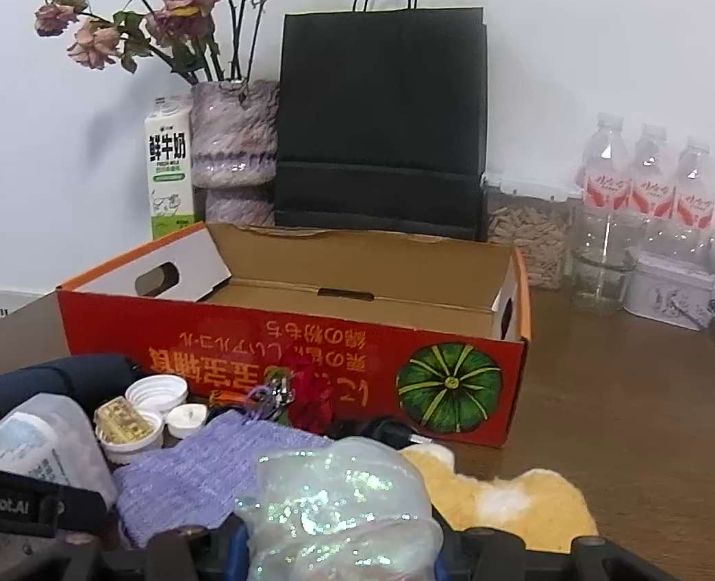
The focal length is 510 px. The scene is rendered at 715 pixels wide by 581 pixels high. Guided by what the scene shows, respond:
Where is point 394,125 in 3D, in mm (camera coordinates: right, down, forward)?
(44, -196, 580)

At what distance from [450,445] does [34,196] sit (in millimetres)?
1050

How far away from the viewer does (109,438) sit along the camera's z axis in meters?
0.26

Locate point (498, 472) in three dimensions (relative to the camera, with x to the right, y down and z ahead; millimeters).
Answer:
(81, 100, 265)

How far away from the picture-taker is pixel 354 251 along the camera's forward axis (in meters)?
0.51

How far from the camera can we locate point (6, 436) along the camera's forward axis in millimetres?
170

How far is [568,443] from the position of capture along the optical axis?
0.962 feet

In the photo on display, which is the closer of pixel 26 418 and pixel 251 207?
pixel 26 418

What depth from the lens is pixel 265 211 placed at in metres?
0.70

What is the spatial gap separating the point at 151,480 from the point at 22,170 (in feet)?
3.36

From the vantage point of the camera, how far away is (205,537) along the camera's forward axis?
9.3 cm

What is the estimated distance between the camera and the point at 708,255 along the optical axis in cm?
55.1

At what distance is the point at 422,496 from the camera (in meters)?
0.11

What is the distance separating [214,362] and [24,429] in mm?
146

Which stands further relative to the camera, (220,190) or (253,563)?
(220,190)

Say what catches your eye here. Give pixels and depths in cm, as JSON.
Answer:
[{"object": "yellow plush toy", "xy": [520, 503], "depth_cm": 16.2}, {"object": "crumpled iridescent plastic bag", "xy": [339, 530], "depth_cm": 9.8}]

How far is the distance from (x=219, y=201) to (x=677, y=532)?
0.64 meters
